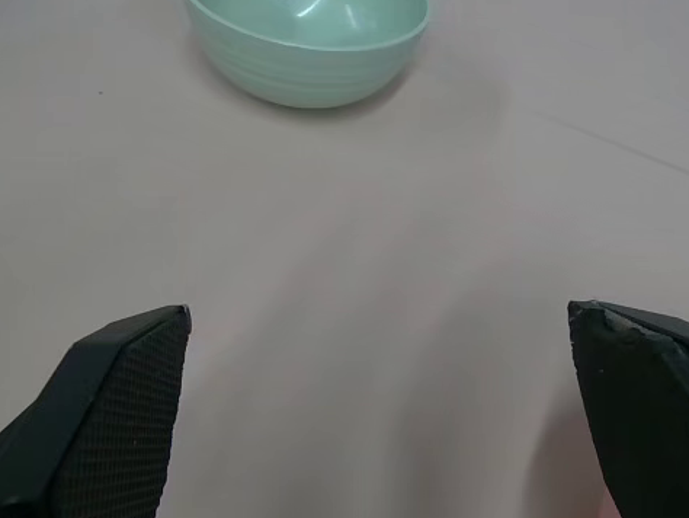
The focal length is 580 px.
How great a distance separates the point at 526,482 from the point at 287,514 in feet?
0.284

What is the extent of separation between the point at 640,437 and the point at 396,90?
11.48 inches

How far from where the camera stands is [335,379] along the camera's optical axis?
21.6 cm

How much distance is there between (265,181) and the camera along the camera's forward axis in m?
0.275

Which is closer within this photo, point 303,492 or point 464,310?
point 303,492

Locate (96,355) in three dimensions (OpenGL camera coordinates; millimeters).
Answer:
(-32, -13, -73)

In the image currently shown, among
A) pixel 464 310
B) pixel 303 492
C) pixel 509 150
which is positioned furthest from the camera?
pixel 509 150

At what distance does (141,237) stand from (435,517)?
159mm

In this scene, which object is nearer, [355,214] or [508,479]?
[508,479]

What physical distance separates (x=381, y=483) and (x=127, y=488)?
138 mm

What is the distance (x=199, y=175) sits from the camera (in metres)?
0.270

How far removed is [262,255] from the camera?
24.7 cm

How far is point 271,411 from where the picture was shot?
0.202 metres

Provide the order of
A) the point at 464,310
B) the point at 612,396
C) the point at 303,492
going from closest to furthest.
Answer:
the point at 612,396 → the point at 303,492 → the point at 464,310

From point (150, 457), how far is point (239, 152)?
0.223 m

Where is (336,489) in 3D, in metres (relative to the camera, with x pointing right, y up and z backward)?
(-0.003, -0.076, -0.189)

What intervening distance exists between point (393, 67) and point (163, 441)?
25.2 centimetres

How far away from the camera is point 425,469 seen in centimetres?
20.1

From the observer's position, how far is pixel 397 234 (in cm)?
26.9

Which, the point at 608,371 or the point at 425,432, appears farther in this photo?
the point at 425,432

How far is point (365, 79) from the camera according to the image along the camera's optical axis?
288 mm

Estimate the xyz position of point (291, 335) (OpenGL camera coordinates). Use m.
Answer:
(-0.021, -0.030, -0.224)

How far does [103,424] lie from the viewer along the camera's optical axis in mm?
66
